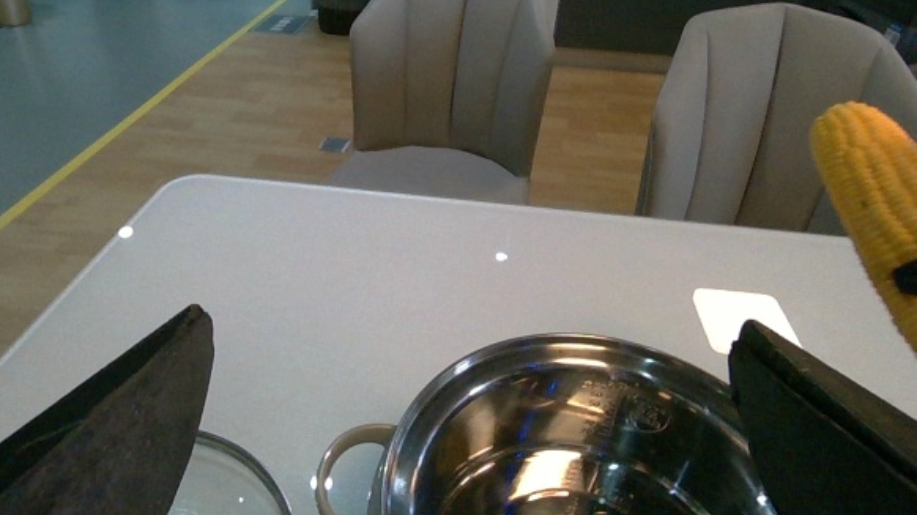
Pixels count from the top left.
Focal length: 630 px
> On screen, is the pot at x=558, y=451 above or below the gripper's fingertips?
Below
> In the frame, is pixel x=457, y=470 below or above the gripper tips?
Below
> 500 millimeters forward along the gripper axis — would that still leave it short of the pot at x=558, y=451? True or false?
False
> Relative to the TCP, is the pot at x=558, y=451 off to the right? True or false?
True
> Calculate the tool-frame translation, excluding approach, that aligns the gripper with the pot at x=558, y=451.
Right 86 millimeters, down 271 millimeters
